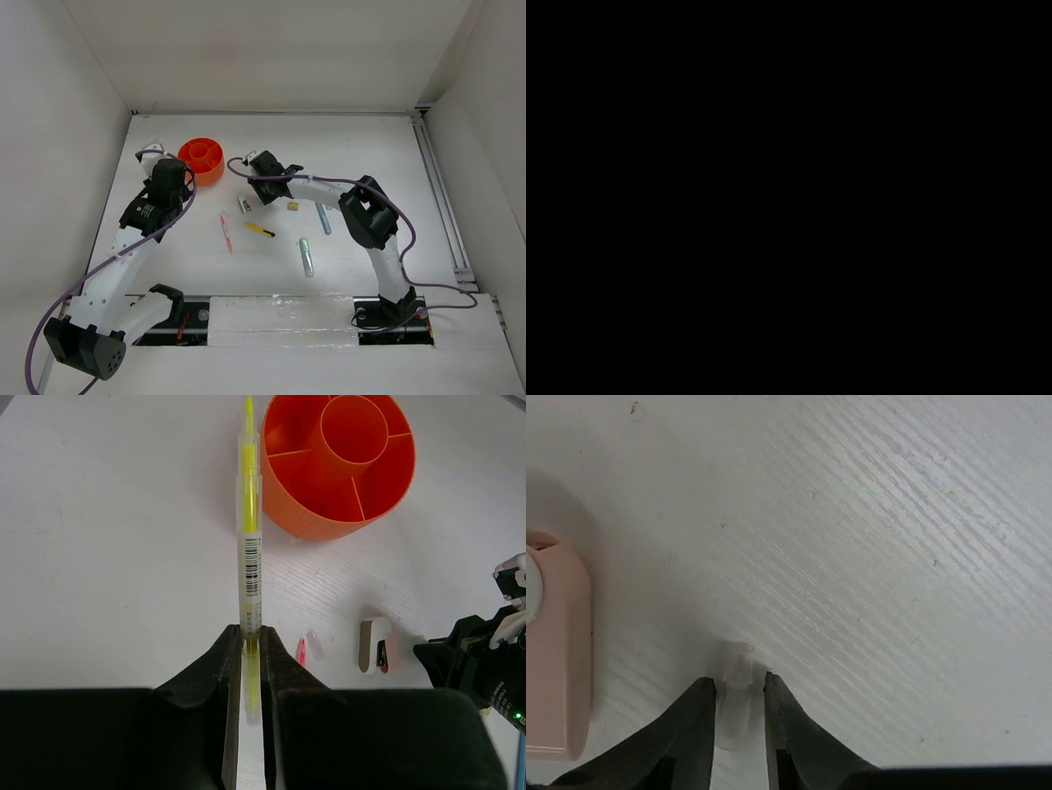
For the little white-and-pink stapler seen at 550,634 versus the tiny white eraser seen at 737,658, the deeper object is the tiny white eraser.
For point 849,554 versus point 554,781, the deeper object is point 849,554.
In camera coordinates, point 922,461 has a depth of 14.0 centimetres.
